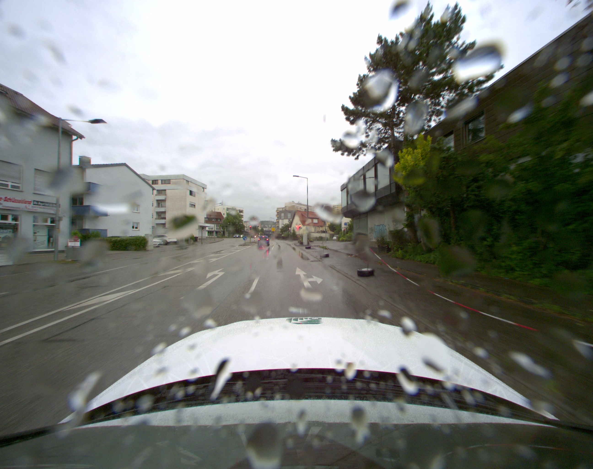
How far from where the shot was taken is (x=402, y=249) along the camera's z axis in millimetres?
12835

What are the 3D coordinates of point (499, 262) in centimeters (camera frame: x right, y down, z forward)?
(628, 91, 700)

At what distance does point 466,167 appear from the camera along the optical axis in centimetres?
775

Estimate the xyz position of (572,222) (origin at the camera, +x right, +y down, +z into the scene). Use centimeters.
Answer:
(635, -24, 518)

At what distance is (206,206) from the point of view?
63655 millimetres

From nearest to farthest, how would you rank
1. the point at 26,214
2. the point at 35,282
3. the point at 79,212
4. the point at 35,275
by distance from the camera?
the point at 35,282 < the point at 35,275 < the point at 26,214 < the point at 79,212

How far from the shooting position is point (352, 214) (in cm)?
2480

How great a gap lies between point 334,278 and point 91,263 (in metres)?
13.4

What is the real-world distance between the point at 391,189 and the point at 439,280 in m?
10.2

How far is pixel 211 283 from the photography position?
270 inches

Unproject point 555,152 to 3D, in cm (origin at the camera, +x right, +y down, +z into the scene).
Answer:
(597, -187, 521)

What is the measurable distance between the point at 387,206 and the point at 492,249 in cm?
1124

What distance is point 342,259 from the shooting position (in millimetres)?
13002

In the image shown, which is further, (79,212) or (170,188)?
(170,188)

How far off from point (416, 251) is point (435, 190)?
4537 millimetres

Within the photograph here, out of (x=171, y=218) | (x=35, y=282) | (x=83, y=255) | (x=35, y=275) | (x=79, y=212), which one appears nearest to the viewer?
(x=35, y=282)

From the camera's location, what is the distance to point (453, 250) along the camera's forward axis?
31.2 ft

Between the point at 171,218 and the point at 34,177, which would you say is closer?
the point at 34,177

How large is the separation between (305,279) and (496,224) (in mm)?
6928

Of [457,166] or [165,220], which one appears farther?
[165,220]

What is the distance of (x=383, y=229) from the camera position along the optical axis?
19426mm

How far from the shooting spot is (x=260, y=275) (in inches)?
318

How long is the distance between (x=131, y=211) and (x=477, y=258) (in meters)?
39.5
